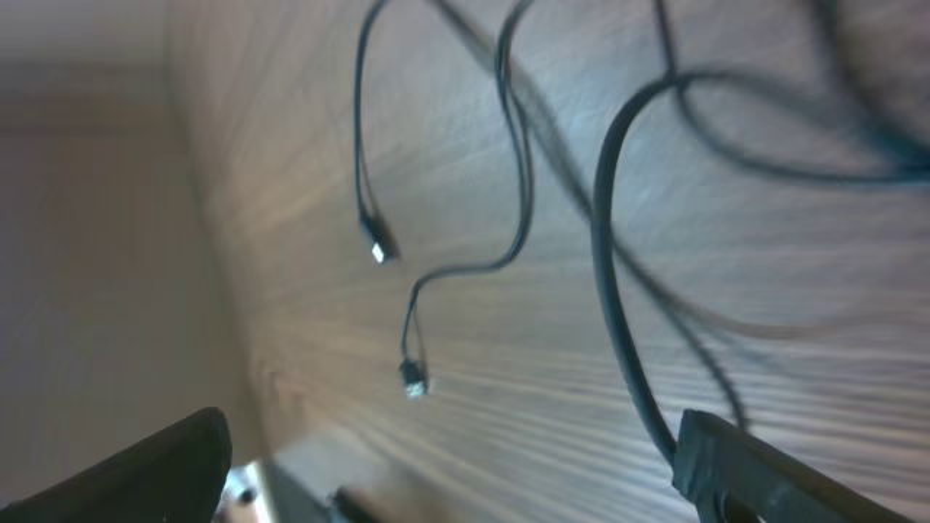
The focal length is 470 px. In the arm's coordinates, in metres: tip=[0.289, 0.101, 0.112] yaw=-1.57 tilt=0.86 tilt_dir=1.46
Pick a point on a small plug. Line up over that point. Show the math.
Small plug: pixel (411, 369)
Spot straight below the gripper: (720, 281)
Offset right in the picture ~ -0.207 m
Offset up in the picture ~ -0.140 m
Picture right, in the arm's axes = (cos(yaw), sin(yaw)) = (cos(-1.57), sin(-1.57)) = (0.001, -1.000)
Picture up, in the arm's axes = (-sin(yaw), cos(yaw)) = (1.000, 0.001)
Move = offset right * picture right + offset up * picture up = -0.207 * (0.001, -1.000) + (-0.140) * (1.000, 0.001) = (-0.140, 0.207) m
New position = tip + move = (0.289, 0.101) + (-0.140, 0.207) = (0.149, 0.308) m
Distance to move = sqrt((-0.140)**2 + 0.207**2) = 0.250 m
Lined up already (within 0.02 m)? 0.250 >= 0.02, so no
